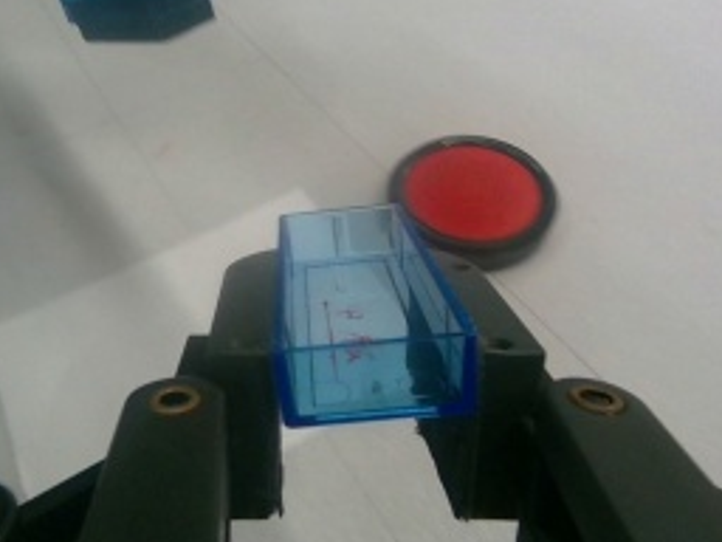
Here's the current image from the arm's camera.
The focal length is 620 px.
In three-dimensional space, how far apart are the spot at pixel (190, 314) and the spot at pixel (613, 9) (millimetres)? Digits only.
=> 300
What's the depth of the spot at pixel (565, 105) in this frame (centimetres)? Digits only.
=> 32
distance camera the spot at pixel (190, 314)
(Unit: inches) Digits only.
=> 9
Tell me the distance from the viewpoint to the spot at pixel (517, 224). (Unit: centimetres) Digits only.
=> 25
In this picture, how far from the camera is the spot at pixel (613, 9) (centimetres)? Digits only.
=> 37
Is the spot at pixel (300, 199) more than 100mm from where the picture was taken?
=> yes
